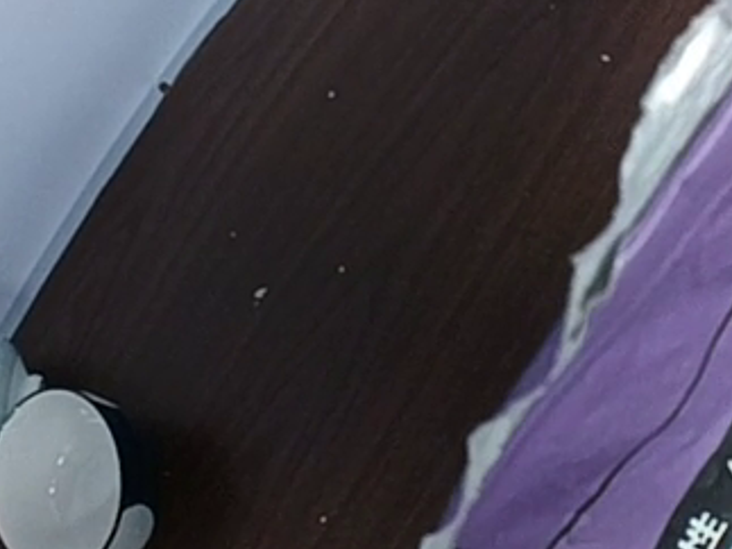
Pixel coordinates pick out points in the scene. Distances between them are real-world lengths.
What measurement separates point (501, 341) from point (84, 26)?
14.47 inches

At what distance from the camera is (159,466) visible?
17.64 inches

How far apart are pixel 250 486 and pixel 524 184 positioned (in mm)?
233

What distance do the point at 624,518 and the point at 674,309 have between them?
0.034 meters

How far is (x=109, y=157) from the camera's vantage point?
1.872 ft

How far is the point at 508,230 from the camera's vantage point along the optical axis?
41.4 centimetres

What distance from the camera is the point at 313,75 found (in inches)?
19.89

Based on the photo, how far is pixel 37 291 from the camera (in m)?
0.557

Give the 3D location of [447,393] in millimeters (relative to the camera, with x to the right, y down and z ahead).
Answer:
(43, 63, 400)

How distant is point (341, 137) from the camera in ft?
1.573

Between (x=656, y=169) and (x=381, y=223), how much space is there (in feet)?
1.227

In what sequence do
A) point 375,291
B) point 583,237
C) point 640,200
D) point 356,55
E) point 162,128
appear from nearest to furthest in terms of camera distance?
point 640,200 < point 583,237 < point 375,291 < point 356,55 < point 162,128

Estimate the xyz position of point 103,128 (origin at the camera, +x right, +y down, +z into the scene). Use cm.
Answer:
(-20.7, -11.1, 56.6)

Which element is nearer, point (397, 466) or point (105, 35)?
point (397, 466)

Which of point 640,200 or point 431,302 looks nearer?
point 640,200

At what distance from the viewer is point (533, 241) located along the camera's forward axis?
1.334 ft

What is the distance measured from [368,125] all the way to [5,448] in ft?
1.000

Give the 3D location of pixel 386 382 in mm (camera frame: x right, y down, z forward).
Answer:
(11, 59, 415)

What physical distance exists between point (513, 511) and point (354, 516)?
32.4cm

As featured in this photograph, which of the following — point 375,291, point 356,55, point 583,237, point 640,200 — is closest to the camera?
point 640,200

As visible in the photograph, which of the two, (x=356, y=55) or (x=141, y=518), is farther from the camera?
(x=356, y=55)

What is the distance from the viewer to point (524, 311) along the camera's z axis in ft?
1.302

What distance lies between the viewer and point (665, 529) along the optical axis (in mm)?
108
